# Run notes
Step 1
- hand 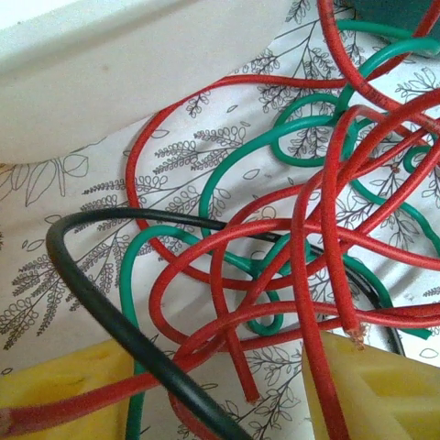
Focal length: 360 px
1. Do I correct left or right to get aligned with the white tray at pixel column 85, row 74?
Left.
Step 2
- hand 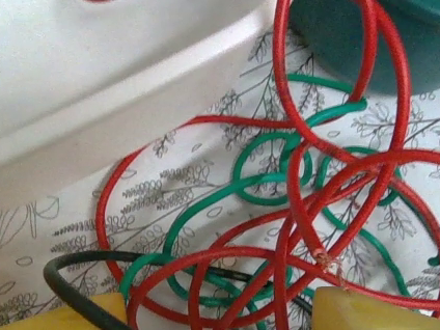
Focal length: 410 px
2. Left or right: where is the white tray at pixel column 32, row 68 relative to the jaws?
Left.
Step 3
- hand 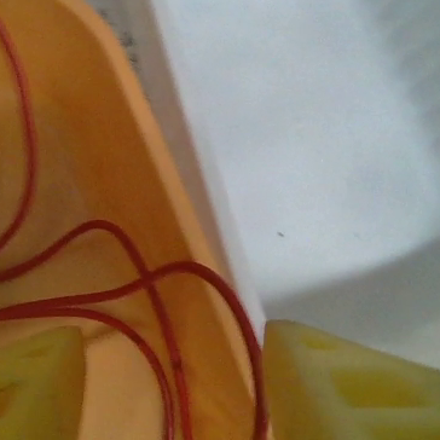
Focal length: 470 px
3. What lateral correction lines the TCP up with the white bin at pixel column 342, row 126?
8.6 cm to the right.
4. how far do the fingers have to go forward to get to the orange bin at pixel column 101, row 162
Roughly 9.3 cm.
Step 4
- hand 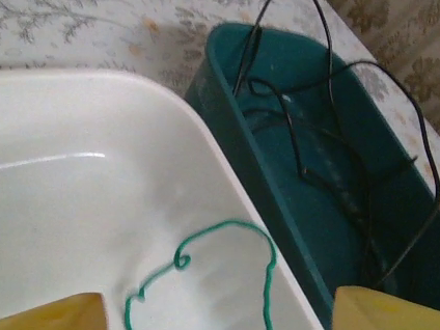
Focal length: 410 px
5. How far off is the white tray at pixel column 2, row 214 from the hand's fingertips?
Roughly 15.8 cm.
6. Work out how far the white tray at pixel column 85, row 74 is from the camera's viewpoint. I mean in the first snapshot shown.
Roughly 8.1 cm.
